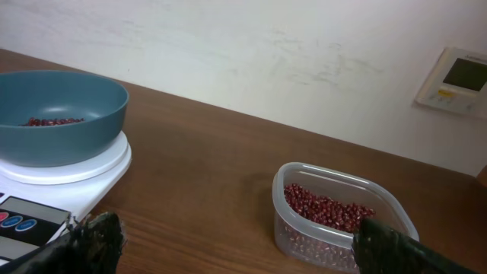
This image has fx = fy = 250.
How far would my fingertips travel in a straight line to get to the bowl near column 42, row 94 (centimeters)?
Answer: 38.8 cm
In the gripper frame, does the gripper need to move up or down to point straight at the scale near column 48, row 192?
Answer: down
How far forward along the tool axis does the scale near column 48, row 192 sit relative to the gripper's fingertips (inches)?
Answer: 5.7 in
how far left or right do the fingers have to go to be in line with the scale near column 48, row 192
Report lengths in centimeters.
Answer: left: 21.2 cm
